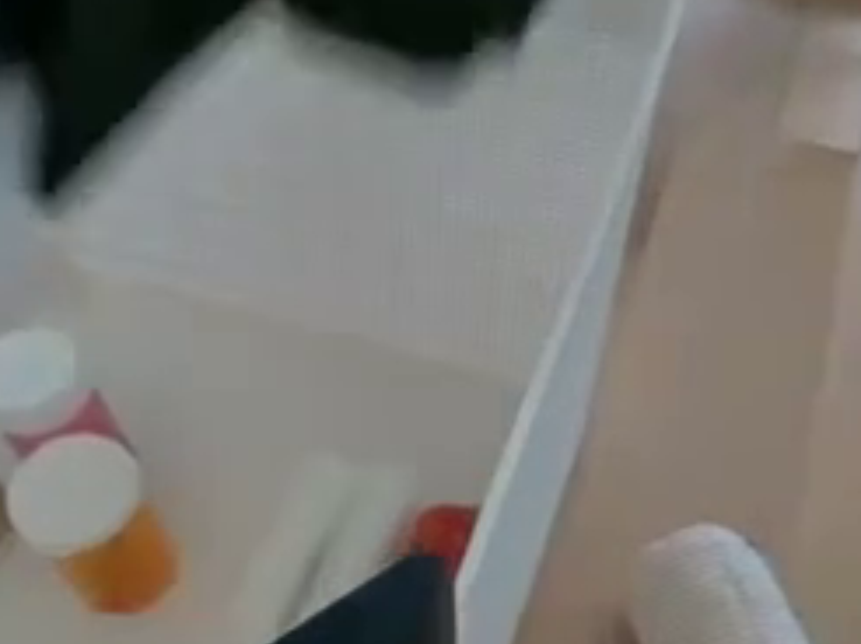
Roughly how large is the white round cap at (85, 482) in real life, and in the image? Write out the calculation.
Real span: about 4.6 cm
Endpoints: (27, 541), (121, 447)
Span in the image = sqrt((121 - 27)^2 + (541 - 447)^2) = 133 px
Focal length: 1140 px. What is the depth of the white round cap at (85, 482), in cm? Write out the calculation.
Distance = focal length * real span / span in the image = 1140 * 4.6 / 133 = 39.4 cm
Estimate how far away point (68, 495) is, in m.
0.41
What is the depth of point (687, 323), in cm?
54.2
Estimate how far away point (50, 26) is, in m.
0.25
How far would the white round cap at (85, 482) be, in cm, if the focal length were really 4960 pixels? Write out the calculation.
Distance = focal length * real span / span in the image = 4960 * 4.6 / 133 = 171.5 cm
